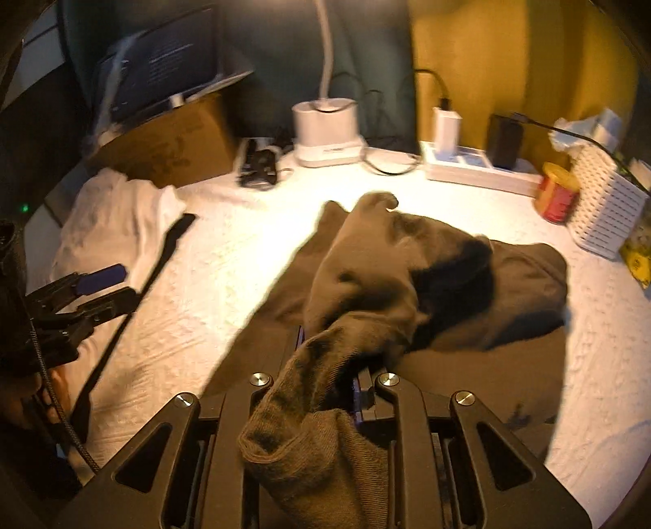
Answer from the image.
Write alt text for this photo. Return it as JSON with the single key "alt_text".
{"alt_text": "Two black gripper jaws hold a brown garment over a white textured cover, with a lamp, a power strip and a white basket behind it."}
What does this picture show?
A pair of black grippers is handling a crumpled brown garment on a white-covered surface, with a lamp, plugged-in chargers and a few household items at the back.
Could you estimate how much farther the surface at (507, 390) is from the camera than the surface at (373, 386) in centimetres? Format: JSON
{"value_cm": 3.8}
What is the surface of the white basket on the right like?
Perforated with small holes
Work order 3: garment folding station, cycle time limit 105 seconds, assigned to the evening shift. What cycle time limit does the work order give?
105 seconds
What's nearer the camera in this picture, the surface at (494, 108) or the olive-brown garment @ (467, 285)? Format: JSON
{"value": "olive-brown garment @ (467, 285)"}
